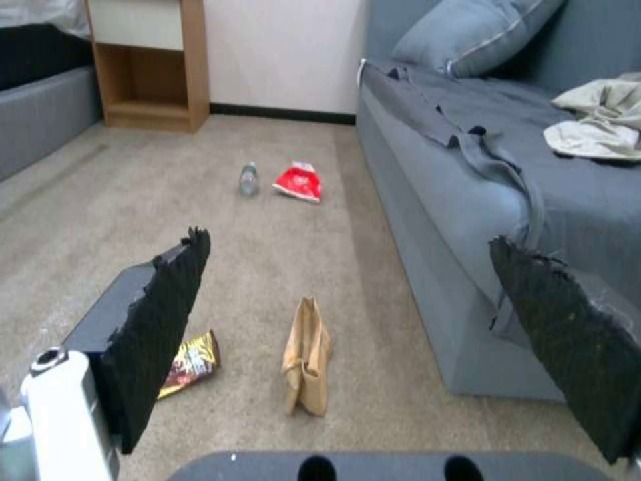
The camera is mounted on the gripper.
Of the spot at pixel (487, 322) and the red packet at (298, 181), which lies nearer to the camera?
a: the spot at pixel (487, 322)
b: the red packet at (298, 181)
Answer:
a
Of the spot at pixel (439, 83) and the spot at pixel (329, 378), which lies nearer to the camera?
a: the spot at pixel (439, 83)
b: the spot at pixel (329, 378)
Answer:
b
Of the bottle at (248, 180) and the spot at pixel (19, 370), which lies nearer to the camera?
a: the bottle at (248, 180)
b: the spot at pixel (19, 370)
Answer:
b
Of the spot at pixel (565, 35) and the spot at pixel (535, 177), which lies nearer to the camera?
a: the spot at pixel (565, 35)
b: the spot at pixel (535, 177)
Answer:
b
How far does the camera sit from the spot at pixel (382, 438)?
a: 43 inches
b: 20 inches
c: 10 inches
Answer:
b
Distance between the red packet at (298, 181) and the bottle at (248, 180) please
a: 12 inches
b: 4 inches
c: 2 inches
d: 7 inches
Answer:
d
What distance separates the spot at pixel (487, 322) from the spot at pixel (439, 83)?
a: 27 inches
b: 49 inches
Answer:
a
